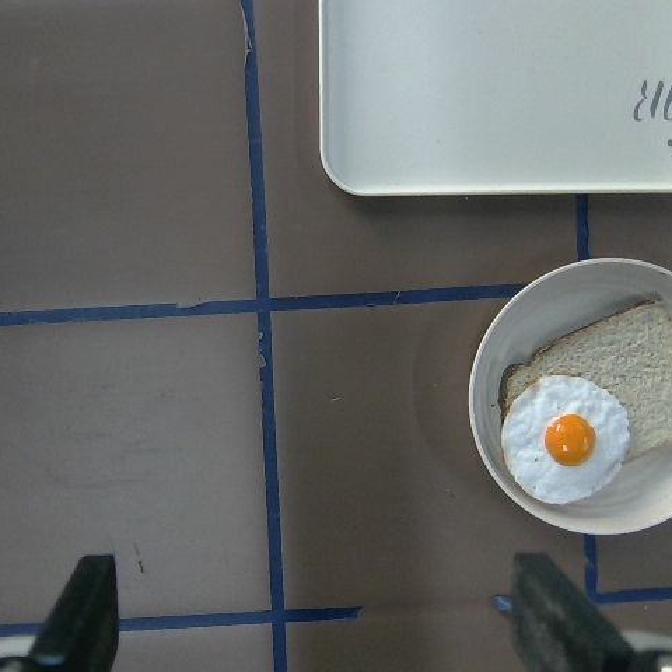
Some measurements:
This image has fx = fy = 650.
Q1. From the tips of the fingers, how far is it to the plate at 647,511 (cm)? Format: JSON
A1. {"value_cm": 42.3}

